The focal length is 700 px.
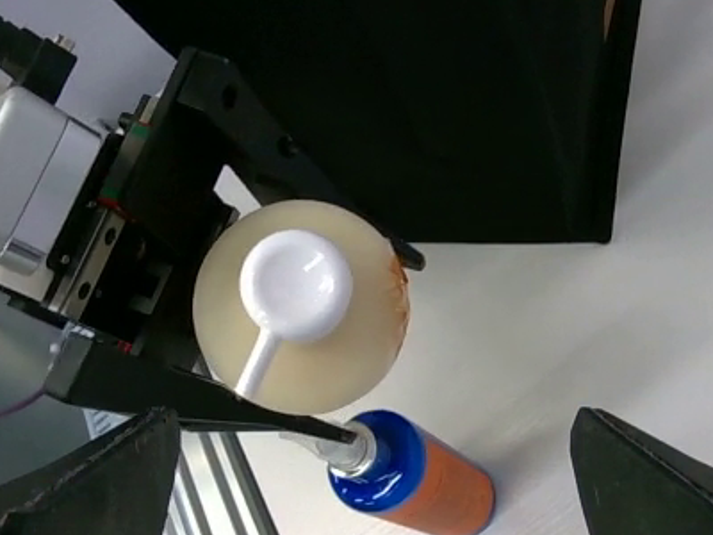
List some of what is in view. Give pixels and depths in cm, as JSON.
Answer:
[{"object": "bag", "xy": [410, 40], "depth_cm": 36.7}]

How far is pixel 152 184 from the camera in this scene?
238 millimetres

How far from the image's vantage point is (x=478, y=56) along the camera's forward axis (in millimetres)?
367

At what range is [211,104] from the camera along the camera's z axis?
24.8cm

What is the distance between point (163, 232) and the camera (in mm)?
247

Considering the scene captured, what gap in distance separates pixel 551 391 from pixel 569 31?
22.9 cm

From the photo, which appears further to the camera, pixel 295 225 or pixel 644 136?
pixel 644 136

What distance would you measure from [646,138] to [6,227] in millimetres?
466

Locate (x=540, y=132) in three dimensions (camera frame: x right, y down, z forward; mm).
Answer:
(107, -78, 410)

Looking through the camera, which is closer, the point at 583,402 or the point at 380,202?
the point at 583,402

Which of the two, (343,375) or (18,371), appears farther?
(18,371)

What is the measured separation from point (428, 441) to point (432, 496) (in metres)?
0.030

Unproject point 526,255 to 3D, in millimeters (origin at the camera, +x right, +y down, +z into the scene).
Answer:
(129, -8, 527)

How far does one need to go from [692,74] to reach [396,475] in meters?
0.386

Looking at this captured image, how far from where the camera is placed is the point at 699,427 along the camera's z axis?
415 millimetres

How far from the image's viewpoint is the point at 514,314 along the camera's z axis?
1.673 ft

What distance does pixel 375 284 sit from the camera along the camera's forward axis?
0.240 metres

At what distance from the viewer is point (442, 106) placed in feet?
1.348
